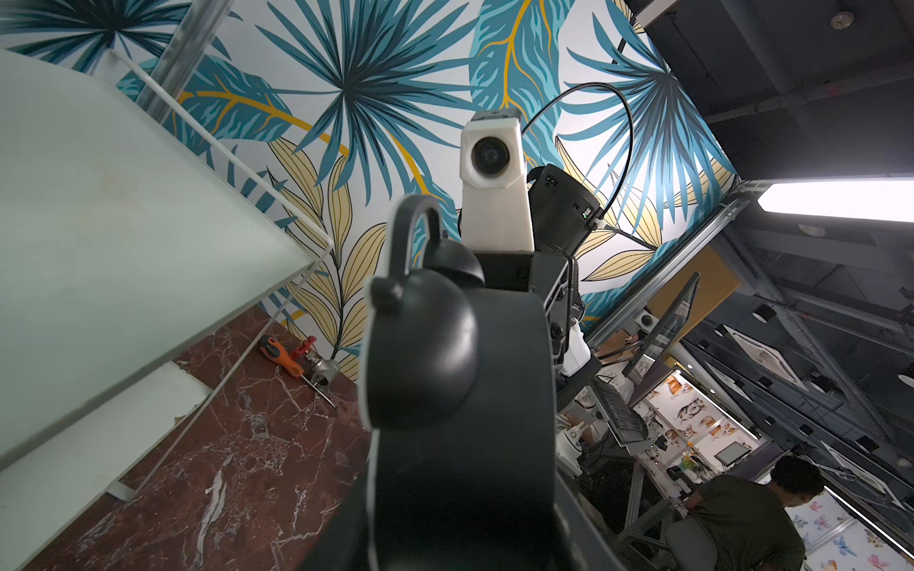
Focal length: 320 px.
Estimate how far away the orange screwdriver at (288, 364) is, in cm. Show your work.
Real size ≈ 19.5 cm
Edges: (260, 338), (335, 406)
Size in the image = √((335 - 260)² + (406 - 338)²) = 101 px
Depth = focal length × real size / size in the image = 320 × 19.5 / 101 = 61.8 cm
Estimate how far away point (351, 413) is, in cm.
68.4
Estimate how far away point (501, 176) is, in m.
0.184
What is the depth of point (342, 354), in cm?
80.7
